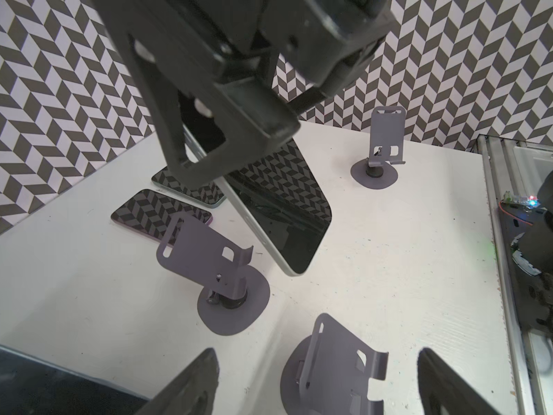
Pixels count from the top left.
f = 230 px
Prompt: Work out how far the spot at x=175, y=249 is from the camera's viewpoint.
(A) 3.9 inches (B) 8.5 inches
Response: B

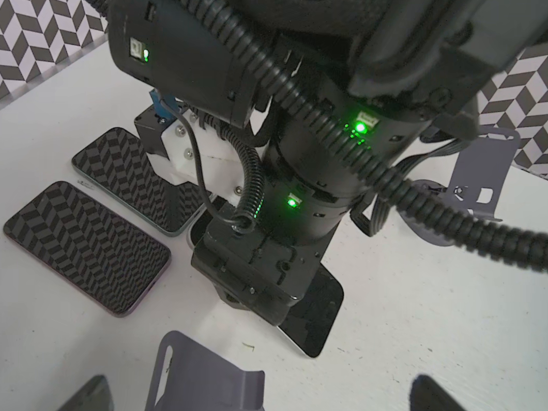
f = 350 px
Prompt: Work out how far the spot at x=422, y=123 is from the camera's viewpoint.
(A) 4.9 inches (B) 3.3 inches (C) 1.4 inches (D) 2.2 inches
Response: A

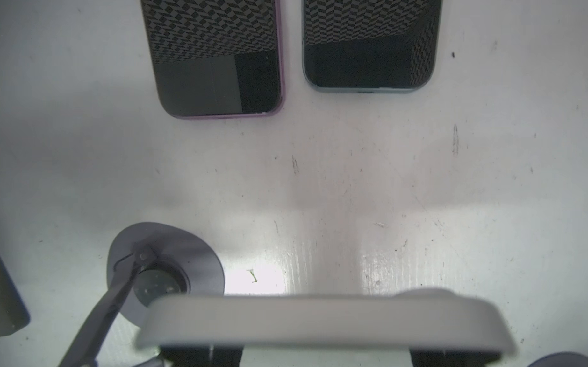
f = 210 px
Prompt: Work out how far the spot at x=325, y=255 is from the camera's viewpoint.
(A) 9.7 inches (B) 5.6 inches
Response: B

